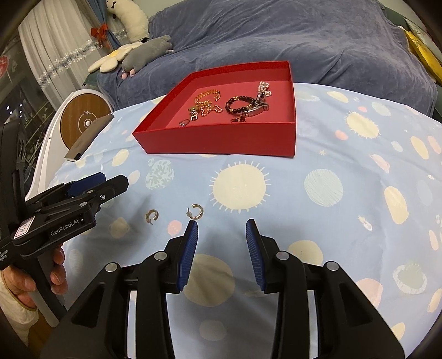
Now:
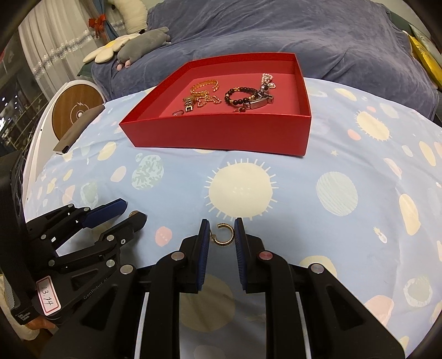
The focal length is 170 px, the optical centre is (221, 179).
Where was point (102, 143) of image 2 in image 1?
[115, 151]
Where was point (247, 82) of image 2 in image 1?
[246, 91]
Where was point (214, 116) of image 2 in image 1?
[215, 126]
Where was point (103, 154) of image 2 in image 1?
[116, 160]
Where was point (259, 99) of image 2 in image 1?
[256, 108]
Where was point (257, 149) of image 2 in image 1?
[253, 152]
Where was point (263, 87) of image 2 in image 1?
[259, 96]
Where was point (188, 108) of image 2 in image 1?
[193, 117]
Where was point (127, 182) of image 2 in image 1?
[141, 183]
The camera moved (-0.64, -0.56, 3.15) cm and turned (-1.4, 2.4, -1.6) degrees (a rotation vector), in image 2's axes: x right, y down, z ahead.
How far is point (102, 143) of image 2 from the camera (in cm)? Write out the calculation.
Match in image 1: (115, 151)
Lens distortion: too large to triangulate
Estimated depth ≈ 28.0 cm
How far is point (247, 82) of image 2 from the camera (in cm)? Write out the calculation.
Match in image 1: (246, 91)
Lens distortion: too large to triangulate
Estimated depth ≈ 28.5 cm
